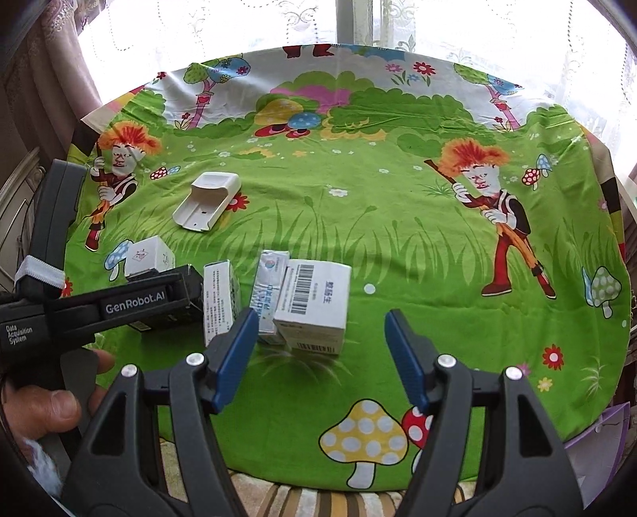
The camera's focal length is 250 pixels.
Which of the two, the tray at (207, 201) or the barcode carton at (314, 302), is further from the camera?
The tray
How much is the distance from the tray at (207, 201) to pixel (482, 326)?
Approx. 0.328m
Distance of the square box at (149, 259) from camera < 0.1m?
No
Find the distance between pixel (366, 314) and the camera.
Approx. 0.194m
Find the depth of the black box at (194, 282).
Approx. 0.183m
Distance between pixel (348, 68) and the barcode carton at (314, 302) please
Approx. 0.445m
Is it the case that pixel (501, 152) is closer to the camera than pixel (482, 326)?
No
the depth at the green carton at (268, 290)?
Approx. 0.176m
